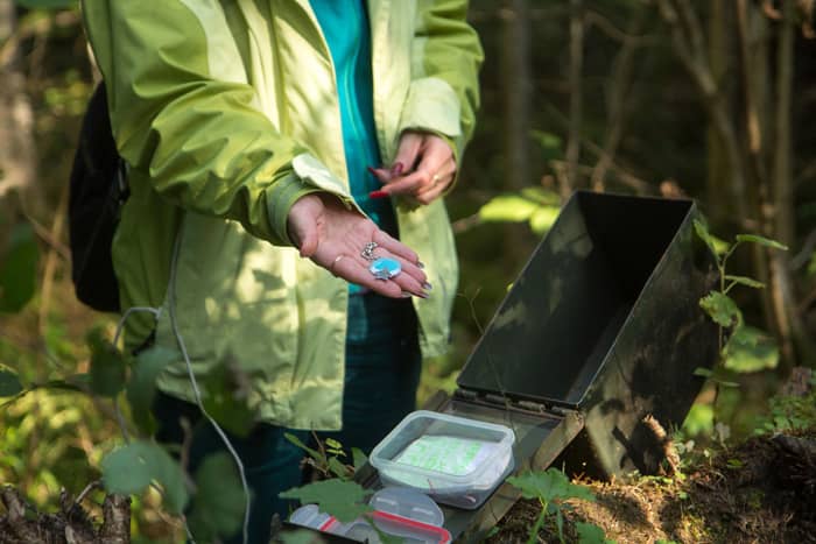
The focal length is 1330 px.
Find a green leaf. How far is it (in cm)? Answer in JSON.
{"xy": [333, 497], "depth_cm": 133.8}
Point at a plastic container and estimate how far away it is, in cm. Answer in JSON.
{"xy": [445, 457], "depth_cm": 147.1}
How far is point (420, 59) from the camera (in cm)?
195.8
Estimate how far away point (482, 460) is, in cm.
143.7
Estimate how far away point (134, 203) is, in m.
1.805
